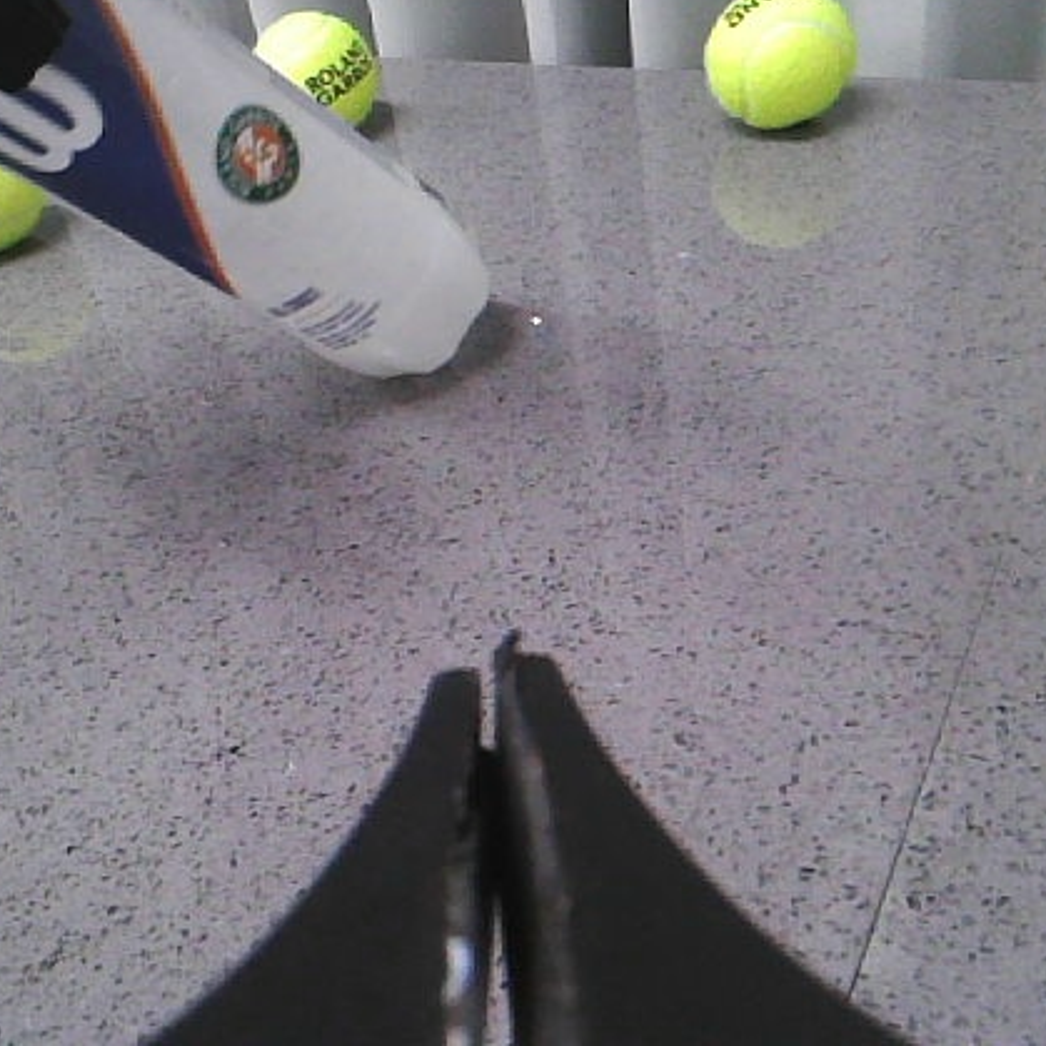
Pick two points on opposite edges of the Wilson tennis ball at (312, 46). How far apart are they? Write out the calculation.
Actual span ~ 6.4 cm
Opposite edges: (277, 20), (375, 93)
Span in the image = sqrt((375 - 277)**2 + (93 - 20)**2) = 122 px
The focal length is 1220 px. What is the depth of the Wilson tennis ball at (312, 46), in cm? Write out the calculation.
Depth = focal length * actual span / span in the image = 1220 * 6.4 / 122 = 64.0 cm
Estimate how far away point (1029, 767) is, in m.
0.276
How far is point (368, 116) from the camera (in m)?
0.697
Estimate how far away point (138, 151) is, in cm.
33.7
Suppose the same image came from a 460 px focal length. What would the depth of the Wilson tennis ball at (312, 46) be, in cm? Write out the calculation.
Depth = focal length * actual span / span in the image = 460 * 6.4 / 122 = 24.1 cm
